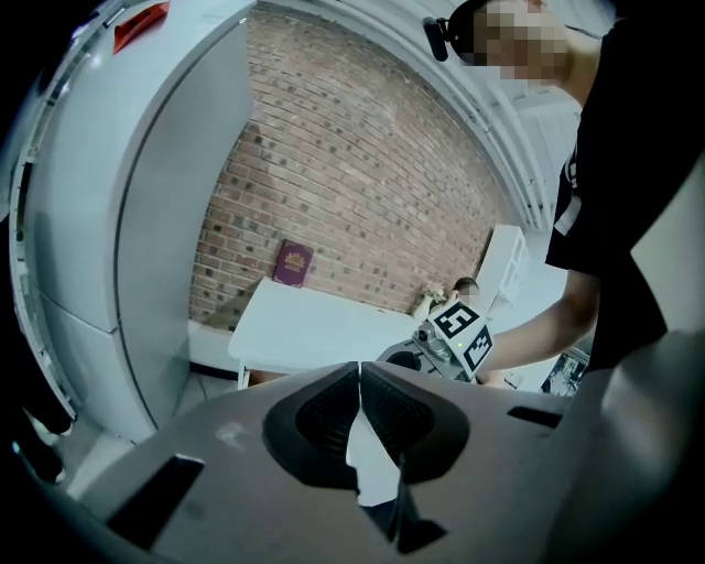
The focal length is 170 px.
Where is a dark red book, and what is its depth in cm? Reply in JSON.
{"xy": [292, 264], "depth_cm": 80.1}
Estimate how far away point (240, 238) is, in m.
0.703
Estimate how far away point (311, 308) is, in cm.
69.0
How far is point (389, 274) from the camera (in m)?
1.111
